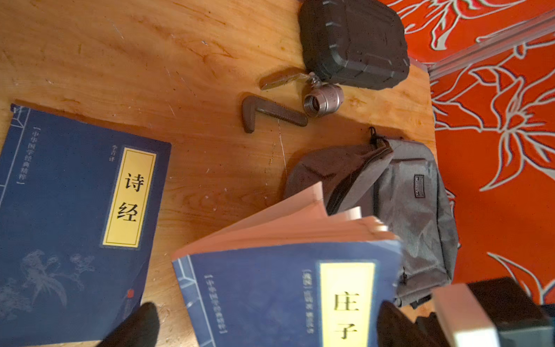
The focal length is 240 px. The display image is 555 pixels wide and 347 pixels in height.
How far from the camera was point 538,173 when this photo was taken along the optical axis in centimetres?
61.3

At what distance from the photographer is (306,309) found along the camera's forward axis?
0.503ft

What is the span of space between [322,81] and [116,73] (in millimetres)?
311

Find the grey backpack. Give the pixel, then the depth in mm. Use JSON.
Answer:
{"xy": [426, 239], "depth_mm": 537}

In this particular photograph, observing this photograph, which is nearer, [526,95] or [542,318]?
[542,318]

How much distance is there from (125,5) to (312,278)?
33.2 centimetres

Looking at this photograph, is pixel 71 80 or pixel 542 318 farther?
pixel 71 80

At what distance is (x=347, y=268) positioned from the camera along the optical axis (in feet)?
0.455

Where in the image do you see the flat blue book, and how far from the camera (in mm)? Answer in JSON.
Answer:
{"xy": [62, 228], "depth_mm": 203}

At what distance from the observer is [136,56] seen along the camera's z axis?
265 mm

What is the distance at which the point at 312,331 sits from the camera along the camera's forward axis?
0.161 m

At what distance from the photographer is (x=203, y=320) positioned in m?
0.158

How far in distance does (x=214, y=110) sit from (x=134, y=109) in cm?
9.5

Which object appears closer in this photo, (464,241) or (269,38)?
(269,38)

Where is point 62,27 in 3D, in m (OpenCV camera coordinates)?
(-0.216, -0.136, 0.228)

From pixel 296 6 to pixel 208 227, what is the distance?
38.8 cm

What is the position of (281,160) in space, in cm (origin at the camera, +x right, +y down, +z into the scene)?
(0.6, -1.8, 37.3)

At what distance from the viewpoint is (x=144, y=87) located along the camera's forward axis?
0.267 m

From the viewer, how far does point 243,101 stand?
33.5 cm

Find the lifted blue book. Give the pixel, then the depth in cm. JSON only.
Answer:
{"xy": [251, 322], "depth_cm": 15.8}
